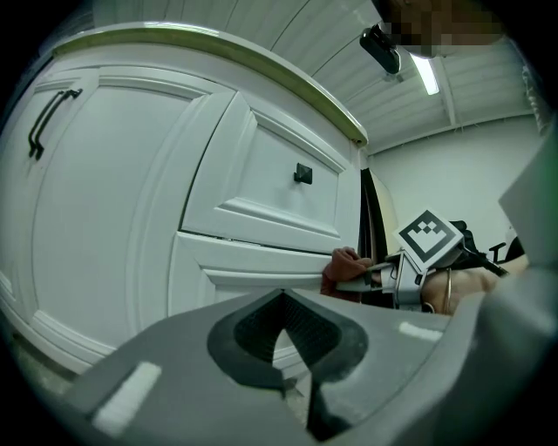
**Question:** Check which of the spot at pixel (285, 118) and the spot at pixel (368, 266) is farther from the camera.
**Answer:** spot at pixel (285, 118)

**Question:** Is the cloth @ (343, 266) or is the spot at pixel (326, 219) the farther one from the camera?
**Answer:** spot at pixel (326, 219)

**Question:** What's the camera depth reading for the spot at pixel (225, 168)? [centimeters] Roughly is fine. Digits only.
**Answer:** 15

**Question:** depth of the spot at pixel (376, 243)
[centimeters] Roughly is fine. Digits only.
**Answer:** 149

